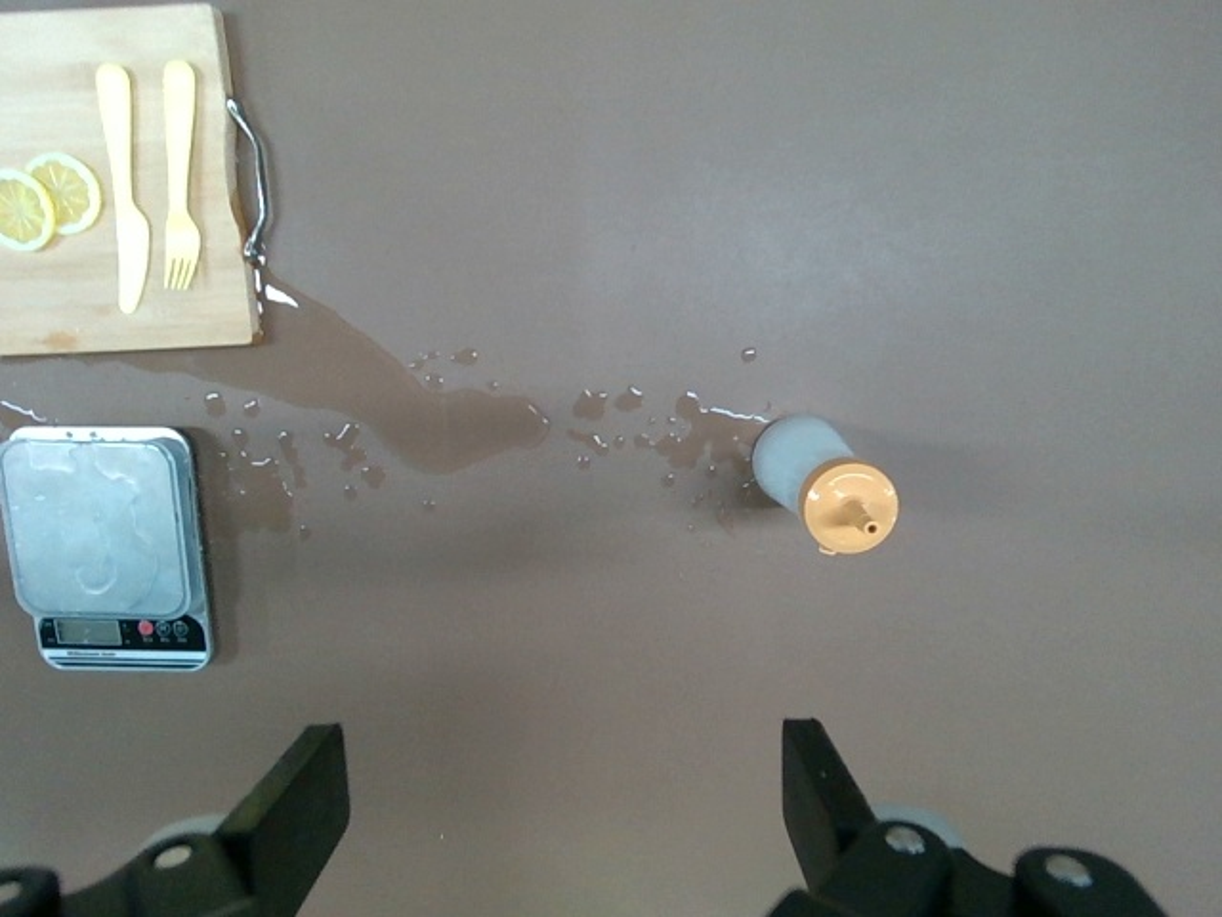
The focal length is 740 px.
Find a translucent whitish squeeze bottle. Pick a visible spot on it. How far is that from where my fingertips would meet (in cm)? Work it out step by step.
Where the fingertips would meet: pixel (566, 730), depth ≈ 16.4 cm
Translucent whitish squeeze bottle: pixel (808, 469), depth ≈ 45.5 cm
Forward = object depth − fingertip depth = 45.5 − 16.4 = 29.1 cm
Right of the fingertips ≈ 13.0 cm
Down from the fingertips ≈ -5.5 cm
Straight-line distance = √(forward² + right² + down²) = √(29.1² + 13.0² + (-5.5)²) = 32.3 cm
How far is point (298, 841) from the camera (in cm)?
12.6
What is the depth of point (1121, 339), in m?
0.55
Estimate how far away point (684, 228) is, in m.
0.55
